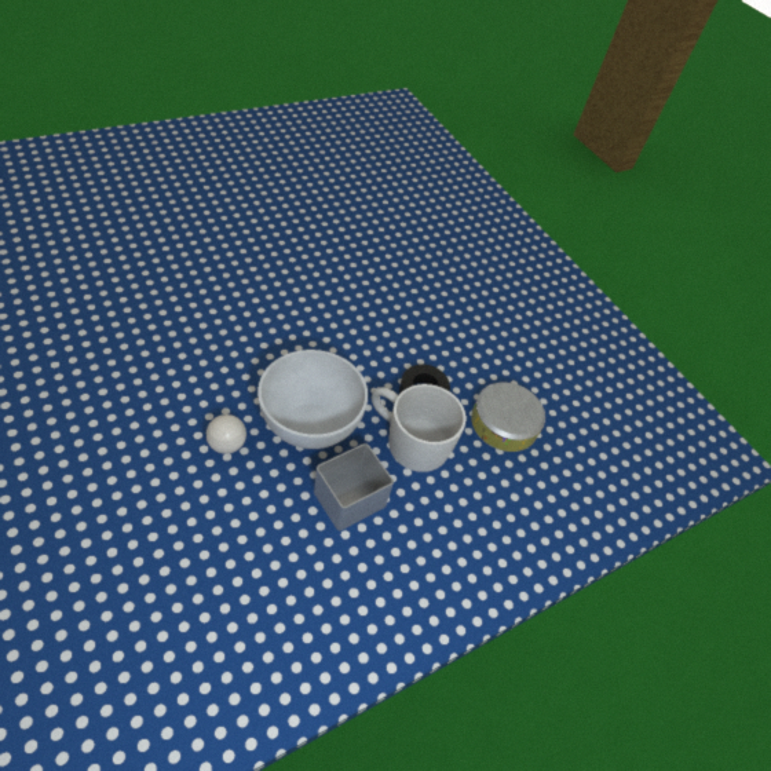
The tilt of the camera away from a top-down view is 39°.
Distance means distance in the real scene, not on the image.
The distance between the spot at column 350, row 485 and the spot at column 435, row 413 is 14cm.
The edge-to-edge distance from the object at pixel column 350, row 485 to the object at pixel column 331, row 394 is 2cm.
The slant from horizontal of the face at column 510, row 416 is 0°.
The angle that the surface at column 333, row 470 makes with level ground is 90°.
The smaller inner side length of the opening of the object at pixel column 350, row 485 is 5cm.
